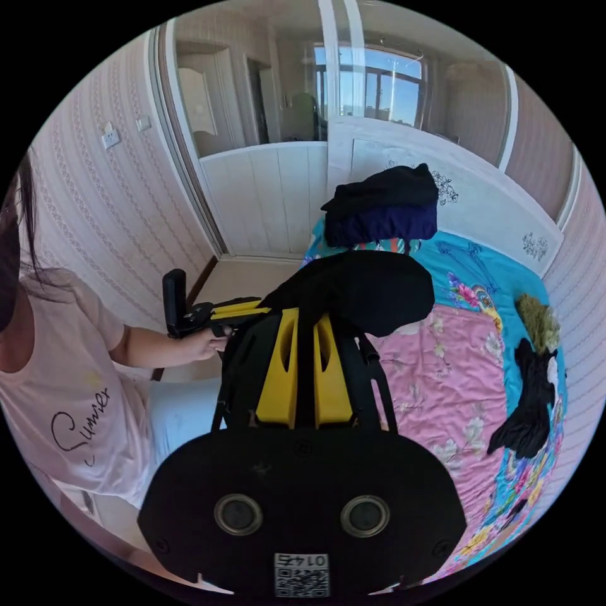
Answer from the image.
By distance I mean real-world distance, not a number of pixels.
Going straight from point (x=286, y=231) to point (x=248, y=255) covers 56.6 centimetres.
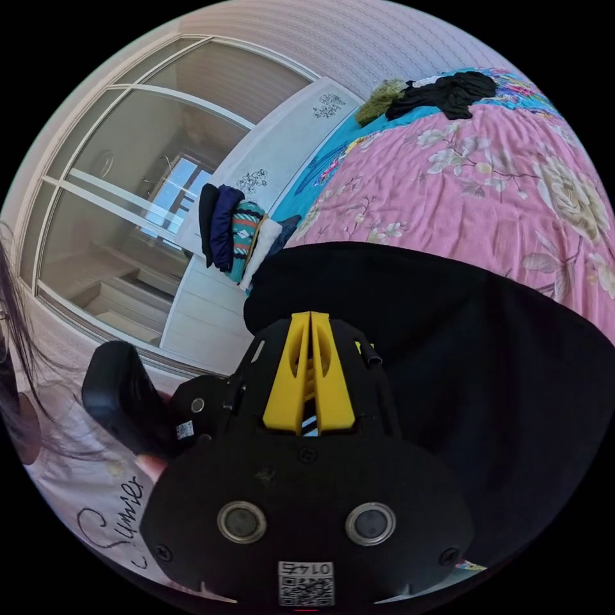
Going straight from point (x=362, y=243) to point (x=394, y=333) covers 20.9 centimetres.
